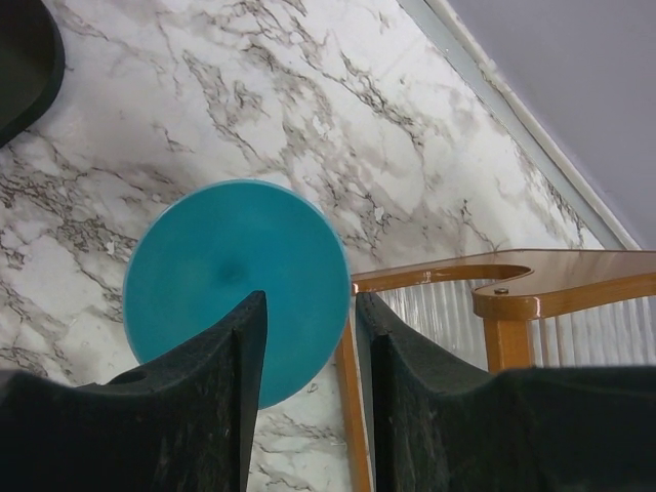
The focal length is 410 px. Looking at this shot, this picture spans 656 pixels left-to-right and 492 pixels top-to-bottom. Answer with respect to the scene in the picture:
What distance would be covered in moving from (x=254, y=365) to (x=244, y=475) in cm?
2.8

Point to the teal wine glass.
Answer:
(220,272)

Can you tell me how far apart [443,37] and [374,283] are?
233mm

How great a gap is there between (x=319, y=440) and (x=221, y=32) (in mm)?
328

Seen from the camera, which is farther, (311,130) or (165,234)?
(311,130)

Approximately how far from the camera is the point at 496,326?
0.18 metres

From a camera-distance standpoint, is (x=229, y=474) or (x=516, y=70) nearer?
(x=229, y=474)

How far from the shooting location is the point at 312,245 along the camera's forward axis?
0.17m

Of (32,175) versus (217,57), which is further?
(217,57)

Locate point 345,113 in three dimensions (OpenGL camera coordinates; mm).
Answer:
(13, 110, -330)

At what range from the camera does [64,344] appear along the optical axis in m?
0.28

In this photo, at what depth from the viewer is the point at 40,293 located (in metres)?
0.27

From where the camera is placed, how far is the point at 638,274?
18.4 centimetres

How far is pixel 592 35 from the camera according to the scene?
0.30 m

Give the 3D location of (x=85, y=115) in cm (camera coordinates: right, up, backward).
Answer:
(-17.1, 9.2, -27.9)

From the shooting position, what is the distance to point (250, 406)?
0.11 meters

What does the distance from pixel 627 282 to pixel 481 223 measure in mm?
187

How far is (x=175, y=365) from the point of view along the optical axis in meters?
0.08
